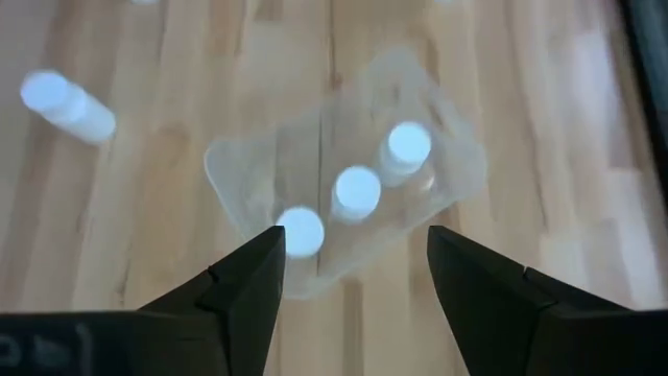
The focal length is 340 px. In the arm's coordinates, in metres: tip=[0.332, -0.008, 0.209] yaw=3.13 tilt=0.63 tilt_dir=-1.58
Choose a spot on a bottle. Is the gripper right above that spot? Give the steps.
Bottle: at (54, 97)
Going straight down, the gripper lands at: (344, 270)
Gap right in the picture ≈ -0.244 m
Gap up in the picture ≈ 0.134 m
Picture right, in the arm's axes = (cos(yaw), sin(yaw)) = (cos(3.13), sin(3.13)) = (-1.000, 0.012)
Picture up, in the arm's axes = (-sin(yaw), cos(yaw)) = (-0.012, -1.000)
Move = gap right × picture right + gap up × picture up = -0.244 × (-1.000, 0.012) + 0.134 × (-0.012, -1.000) = (0.242, -0.137) m
Target = tip + move = (0.332, -0.008) + (0.242, -0.137) = (0.574, -0.145) m
Distance to move = √(0.242² + (-0.137)²) = 0.278 m
Lined up (within 0.02 m)? 0.278 ≥ 0.02, so no
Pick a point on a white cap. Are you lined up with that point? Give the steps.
White cap: at (300, 220)
Going straight down, the gripper lands at: (344, 270)
Gap right in the picture ≈ -0.036 m
Gap up in the picture ≈ 0.034 m
Picture right, in the arm's axes = (cos(yaw), sin(yaw)) = (cos(3.13), sin(3.13)) = (-1.000, 0.012)
Picture up, in the arm's axes = (-sin(yaw), cos(yaw)) = (-0.012, -1.000)
Move = gap right × picture right + gap up × picture up = -0.036 × (-1.000, 0.012) + 0.034 × (-0.012, -1.000) = (0.036, -0.034) m
Target = tip + move = (0.332, -0.008) + (0.036, -0.034) = (0.368, -0.042) m
Distance to move = √(0.036² + (-0.034)²) = 0.050 m
Lined up (within 0.02 m)? 0.050 ≥ 0.02, so no
